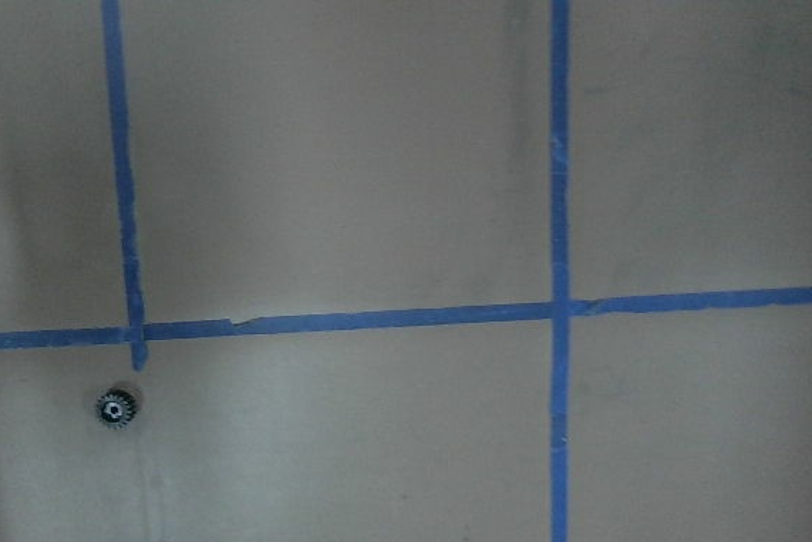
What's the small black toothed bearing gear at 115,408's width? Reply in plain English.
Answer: The real-world width of the small black toothed bearing gear at 115,408 is close to 0.9 inches.
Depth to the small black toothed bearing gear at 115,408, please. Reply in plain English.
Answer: The camera is separated from the small black toothed bearing gear at 115,408 by 15.3 inches.
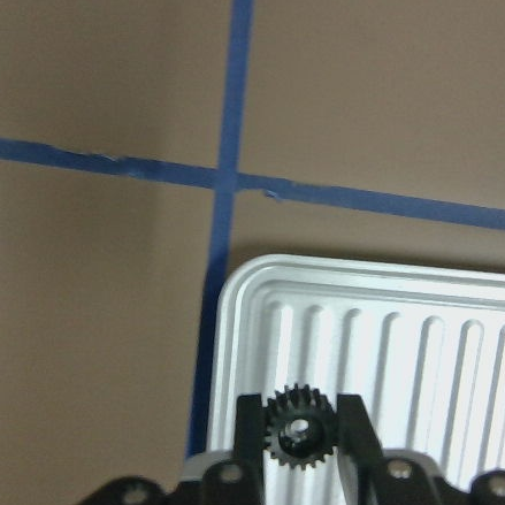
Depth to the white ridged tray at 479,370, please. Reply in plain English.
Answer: The camera is separated from the white ridged tray at 479,370 by 10.8 inches.
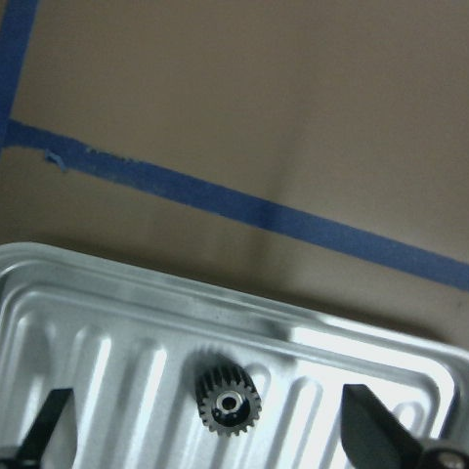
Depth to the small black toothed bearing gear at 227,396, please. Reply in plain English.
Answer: The camera is separated from the small black toothed bearing gear at 227,396 by 6.1 inches.
